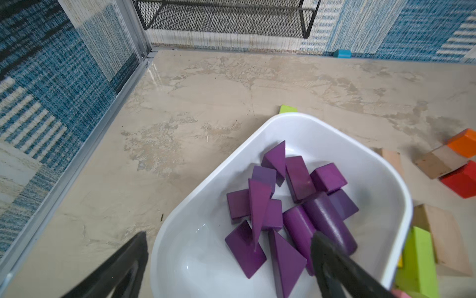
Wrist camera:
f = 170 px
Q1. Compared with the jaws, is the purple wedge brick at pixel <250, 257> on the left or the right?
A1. right

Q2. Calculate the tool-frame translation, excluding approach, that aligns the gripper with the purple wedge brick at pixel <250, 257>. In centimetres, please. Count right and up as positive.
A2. 2.1, -8.9

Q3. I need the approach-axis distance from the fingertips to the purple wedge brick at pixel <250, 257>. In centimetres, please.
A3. 4.3

